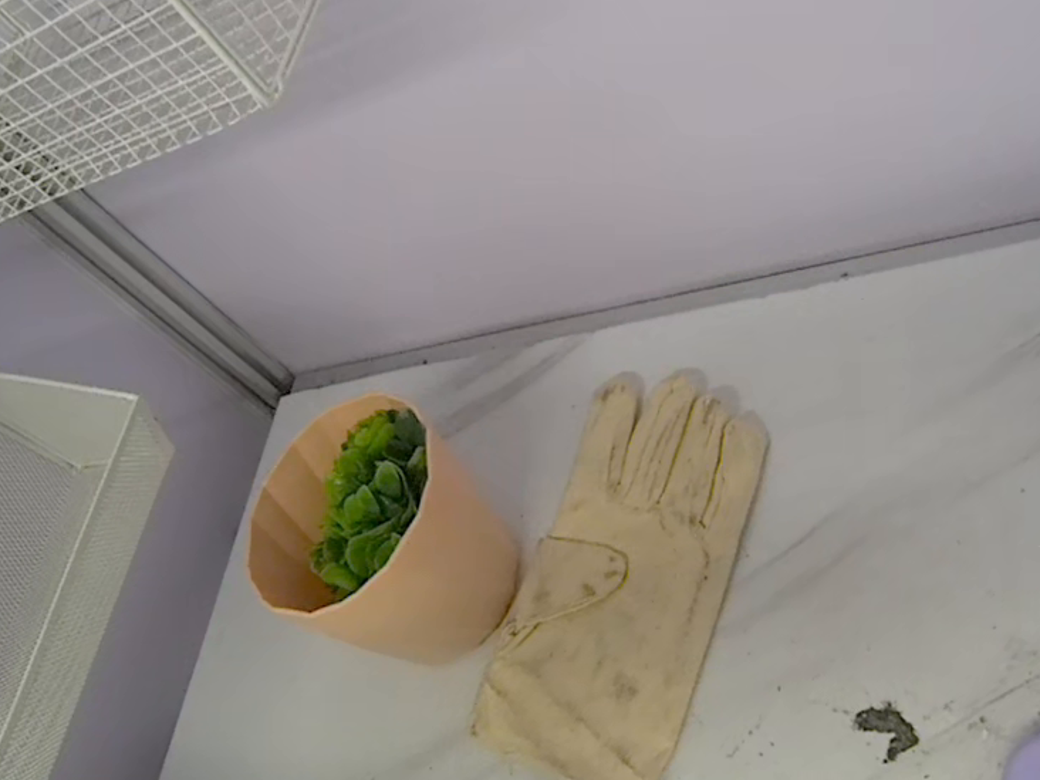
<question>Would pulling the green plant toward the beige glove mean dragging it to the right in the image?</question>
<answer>Yes.</answer>
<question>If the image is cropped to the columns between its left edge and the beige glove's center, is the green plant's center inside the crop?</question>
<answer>Yes.</answer>
